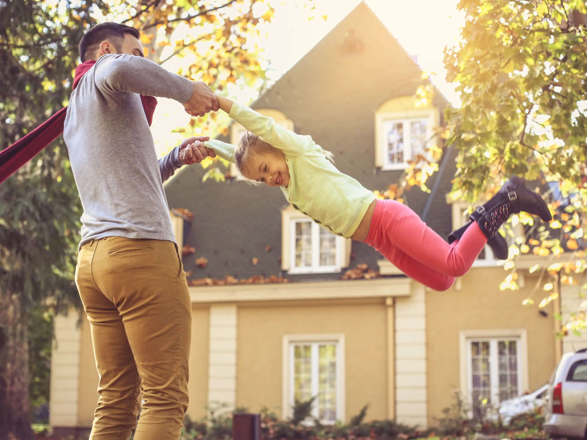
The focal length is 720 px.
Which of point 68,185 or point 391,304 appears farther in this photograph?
point 391,304

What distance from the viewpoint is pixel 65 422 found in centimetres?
1967

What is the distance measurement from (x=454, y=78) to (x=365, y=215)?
10.7 feet

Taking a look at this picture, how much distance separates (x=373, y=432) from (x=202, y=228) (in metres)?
7.67

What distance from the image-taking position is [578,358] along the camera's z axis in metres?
11.5

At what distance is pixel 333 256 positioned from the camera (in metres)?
18.8

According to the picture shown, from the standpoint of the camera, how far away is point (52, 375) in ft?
66.1

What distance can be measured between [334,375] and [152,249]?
15.6 m

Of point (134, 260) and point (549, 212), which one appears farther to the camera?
point (549, 212)

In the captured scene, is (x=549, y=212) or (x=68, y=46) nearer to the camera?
(x=549, y=212)

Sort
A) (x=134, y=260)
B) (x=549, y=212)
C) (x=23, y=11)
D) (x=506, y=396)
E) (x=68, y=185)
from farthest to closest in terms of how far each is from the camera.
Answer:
1. (x=506, y=396)
2. (x=68, y=185)
3. (x=23, y=11)
4. (x=549, y=212)
5. (x=134, y=260)

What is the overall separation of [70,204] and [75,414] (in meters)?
11.1

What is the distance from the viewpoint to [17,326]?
13.9m

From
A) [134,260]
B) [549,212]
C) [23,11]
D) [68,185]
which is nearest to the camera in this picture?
[134,260]

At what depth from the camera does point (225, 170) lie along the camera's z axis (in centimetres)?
2055

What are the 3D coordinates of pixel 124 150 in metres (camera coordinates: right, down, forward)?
(-0.73, -0.30, 3.12)

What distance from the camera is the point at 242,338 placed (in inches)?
738

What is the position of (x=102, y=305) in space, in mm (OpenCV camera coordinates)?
(-831, 369, 3139)

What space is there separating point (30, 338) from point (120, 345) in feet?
43.8

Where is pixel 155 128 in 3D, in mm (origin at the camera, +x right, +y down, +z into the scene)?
(-4402, -2931, 23051)

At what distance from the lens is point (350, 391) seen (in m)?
17.6

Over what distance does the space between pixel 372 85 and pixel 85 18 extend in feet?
40.3

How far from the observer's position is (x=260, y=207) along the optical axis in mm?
20394
